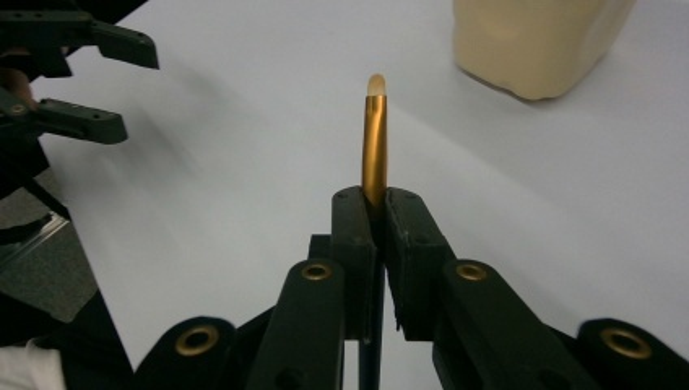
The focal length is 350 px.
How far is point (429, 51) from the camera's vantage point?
276 millimetres

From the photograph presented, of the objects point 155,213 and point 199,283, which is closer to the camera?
point 199,283

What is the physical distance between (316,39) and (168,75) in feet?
0.503

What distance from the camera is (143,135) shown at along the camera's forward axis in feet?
1.028

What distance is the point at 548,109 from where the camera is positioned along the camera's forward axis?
0.225m

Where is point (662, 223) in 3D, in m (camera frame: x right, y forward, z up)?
(0.162, 0.178, -0.015)

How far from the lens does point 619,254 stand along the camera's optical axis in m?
0.176

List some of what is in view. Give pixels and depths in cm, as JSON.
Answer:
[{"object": "brush", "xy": [374, 147], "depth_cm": 8.5}]

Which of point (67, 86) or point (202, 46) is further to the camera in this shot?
point (67, 86)

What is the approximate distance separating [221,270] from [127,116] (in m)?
0.205

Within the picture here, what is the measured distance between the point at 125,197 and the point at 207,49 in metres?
0.168

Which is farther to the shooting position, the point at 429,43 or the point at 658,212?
the point at 429,43

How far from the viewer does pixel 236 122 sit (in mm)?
292

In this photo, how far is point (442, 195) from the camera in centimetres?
21.5

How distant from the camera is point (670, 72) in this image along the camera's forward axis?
0.709ft

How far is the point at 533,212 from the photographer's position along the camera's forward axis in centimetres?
19.7

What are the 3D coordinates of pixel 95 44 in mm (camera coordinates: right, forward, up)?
(-171, 240, 103)

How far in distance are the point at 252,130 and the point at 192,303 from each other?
136 millimetres
